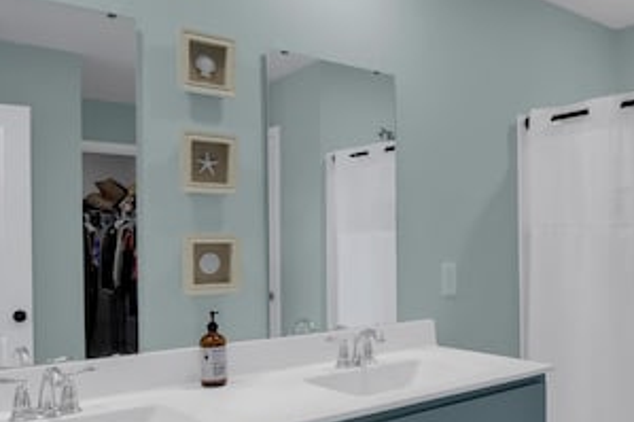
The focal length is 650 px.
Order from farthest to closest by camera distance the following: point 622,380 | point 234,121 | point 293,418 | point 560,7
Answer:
point 560,7 → point 622,380 → point 234,121 → point 293,418

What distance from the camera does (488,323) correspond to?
9.31ft

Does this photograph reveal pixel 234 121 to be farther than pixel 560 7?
No

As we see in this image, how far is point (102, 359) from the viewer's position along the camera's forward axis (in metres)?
1.81

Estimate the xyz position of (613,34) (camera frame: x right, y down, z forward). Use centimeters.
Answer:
(167, -98, 359)

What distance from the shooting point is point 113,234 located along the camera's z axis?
6.15 ft

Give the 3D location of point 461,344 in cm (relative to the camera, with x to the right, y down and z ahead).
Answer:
(62, 57, 272)

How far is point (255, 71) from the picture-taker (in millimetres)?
2170

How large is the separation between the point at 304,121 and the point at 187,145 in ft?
1.46

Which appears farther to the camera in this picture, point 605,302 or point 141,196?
point 605,302

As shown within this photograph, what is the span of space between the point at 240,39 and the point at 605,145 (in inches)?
59.7

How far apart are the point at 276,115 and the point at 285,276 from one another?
534 mm

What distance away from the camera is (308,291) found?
2245 mm

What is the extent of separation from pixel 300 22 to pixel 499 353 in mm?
1657

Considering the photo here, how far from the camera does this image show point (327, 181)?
7.62 ft

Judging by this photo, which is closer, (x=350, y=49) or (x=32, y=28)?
(x=32, y=28)

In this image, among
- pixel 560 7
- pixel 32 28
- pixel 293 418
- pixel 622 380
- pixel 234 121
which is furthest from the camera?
pixel 560 7

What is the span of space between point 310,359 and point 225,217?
1.86 ft

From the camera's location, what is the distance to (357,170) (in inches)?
95.5

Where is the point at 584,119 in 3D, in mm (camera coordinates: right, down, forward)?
(1125, -381, 2674)

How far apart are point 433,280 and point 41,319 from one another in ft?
4.92

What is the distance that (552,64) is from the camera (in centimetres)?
320

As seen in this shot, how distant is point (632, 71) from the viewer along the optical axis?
353 centimetres
